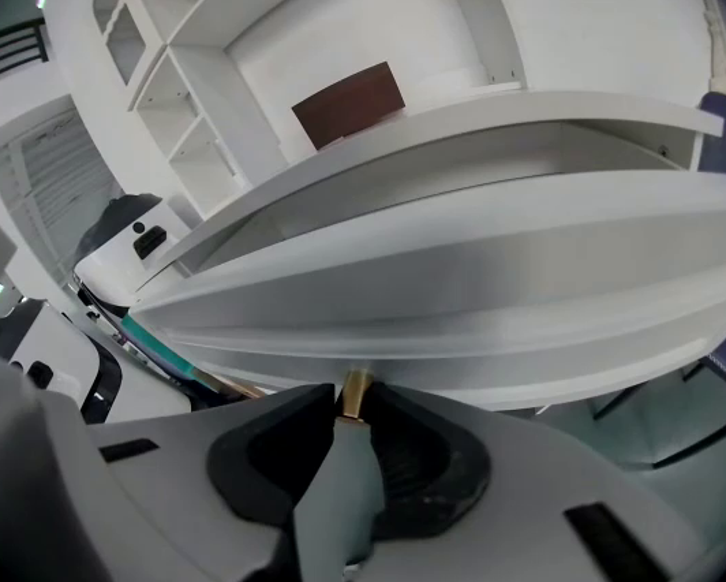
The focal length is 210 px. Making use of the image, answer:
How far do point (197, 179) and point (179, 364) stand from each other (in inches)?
27.28

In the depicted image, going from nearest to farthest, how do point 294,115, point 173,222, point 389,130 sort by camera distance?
point 389,130, point 294,115, point 173,222

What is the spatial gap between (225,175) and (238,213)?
0.78 metres

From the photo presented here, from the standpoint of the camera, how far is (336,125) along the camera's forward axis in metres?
0.32

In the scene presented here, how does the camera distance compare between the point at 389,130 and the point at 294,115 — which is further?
the point at 294,115

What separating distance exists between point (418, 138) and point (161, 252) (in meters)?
1.02

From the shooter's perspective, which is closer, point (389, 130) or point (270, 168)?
point (389, 130)

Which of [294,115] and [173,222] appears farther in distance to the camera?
[173,222]

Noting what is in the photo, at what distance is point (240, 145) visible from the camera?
439 mm

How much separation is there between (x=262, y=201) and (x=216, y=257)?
0.20 meters

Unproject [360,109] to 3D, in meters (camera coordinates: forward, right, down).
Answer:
(0.306, 0.000, -0.336)

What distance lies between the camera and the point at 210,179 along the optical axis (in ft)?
1.91

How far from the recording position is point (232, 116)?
0.40 meters

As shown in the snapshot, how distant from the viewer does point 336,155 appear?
100mm

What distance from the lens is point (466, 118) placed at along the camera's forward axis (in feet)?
0.24

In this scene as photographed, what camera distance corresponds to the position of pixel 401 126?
0.08 metres

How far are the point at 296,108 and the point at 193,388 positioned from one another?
1.26 meters

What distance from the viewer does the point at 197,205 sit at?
1.785 ft

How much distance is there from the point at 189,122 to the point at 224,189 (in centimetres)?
30.4

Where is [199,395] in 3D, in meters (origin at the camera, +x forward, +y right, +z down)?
(0.781, -0.792, 0.523)

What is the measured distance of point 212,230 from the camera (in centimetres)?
15.2

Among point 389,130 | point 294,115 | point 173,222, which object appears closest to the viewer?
point 389,130

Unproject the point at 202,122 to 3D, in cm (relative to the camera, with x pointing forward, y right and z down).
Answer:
(36.3, -43.0, -45.5)
